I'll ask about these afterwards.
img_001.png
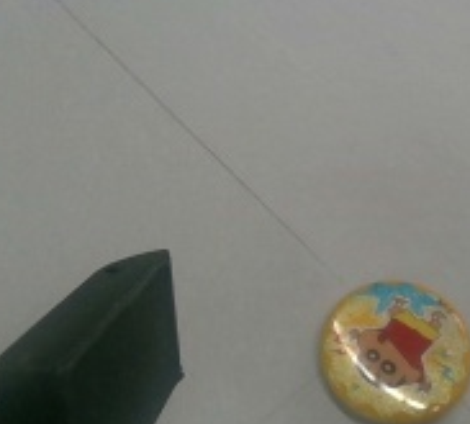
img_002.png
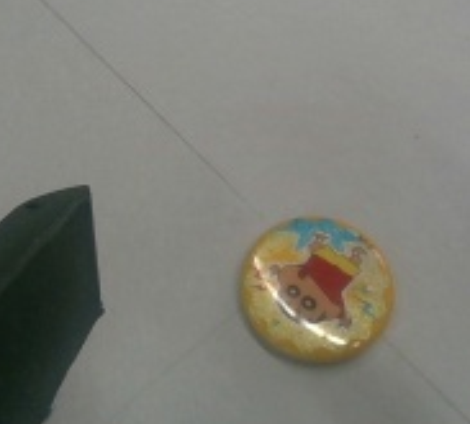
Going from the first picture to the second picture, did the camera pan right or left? Right.
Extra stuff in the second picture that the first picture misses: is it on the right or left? Right.
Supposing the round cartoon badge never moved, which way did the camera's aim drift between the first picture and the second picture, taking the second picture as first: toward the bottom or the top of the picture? The top.
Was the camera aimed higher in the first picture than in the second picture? Yes.
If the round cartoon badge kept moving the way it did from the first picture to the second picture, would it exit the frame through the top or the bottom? The top.
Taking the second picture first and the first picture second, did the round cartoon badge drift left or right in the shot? Right.
